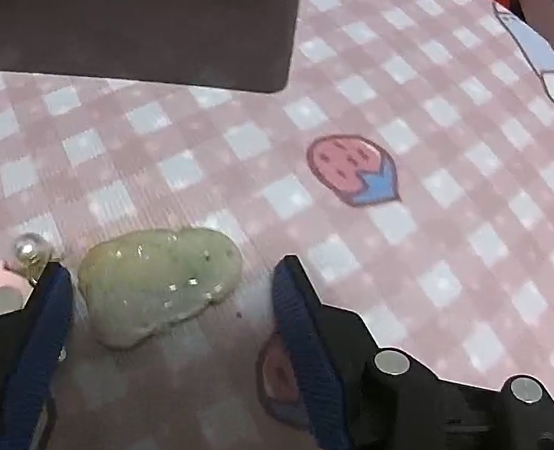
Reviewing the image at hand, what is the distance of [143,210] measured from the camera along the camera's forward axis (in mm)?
137

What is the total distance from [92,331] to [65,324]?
14 mm

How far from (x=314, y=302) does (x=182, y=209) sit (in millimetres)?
55

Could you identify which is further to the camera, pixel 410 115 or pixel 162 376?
pixel 410 115

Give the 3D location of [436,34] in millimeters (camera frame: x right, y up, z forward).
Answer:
(75, 80, 192)

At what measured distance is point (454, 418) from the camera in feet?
0.25

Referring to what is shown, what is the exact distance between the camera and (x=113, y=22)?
0.14 meters

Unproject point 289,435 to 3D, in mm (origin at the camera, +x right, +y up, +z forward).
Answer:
(5, -54, 113)

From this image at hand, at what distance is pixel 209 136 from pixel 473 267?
0.10m

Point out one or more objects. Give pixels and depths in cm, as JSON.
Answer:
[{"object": "pearl", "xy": [31, 248], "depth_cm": 12.2}, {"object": "pink checked bench", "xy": [445, 187], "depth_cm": 15.4}, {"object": "pale green jade pendant", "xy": [161, 291], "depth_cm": 11.7}]

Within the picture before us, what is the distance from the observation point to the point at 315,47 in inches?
7.02

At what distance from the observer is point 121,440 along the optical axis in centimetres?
10.6

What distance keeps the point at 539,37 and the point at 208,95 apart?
17.6 cm

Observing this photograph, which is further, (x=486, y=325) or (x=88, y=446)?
(x=486, y=325)

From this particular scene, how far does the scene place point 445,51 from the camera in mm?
188

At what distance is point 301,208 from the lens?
0.472 feet

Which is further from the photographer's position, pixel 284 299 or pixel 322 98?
pixel 322 98

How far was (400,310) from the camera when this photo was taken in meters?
0.13
